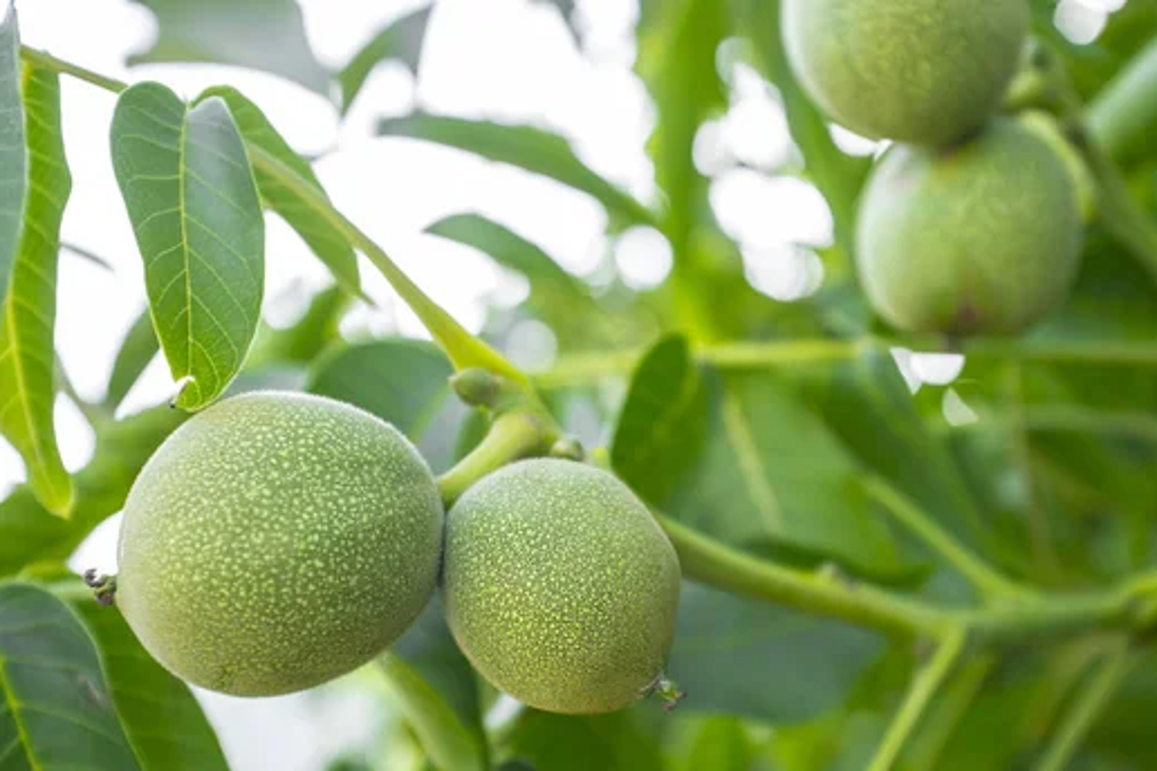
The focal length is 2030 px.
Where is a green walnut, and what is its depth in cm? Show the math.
Position in the image: (276, 543)
Endpoints: (124, 615), (431, 474)
Span in the image = √((431 − 124)² + (615 − 474)²) = 338 px
Actual span ≈ 4.7 cm
Distance = focal length × actual span ÷ span in the image = 2030 × 4.7 ÷ 338 = 28.2 cm
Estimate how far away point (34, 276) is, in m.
0.300
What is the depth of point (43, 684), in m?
0.309
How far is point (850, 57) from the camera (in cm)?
35.6
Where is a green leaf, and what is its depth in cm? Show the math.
Position in the image: (191, 231)
Endpoints: (162, 86), (220, 395)
Span in the image = √((220 − 162)² + (395 − 86)²) = 314 px
Actual span ≈ 4.4 cm
Distance = focal length × actual span ÷ span in the image = 2030 × 4.4 ÷ 314 = 28.4 cm
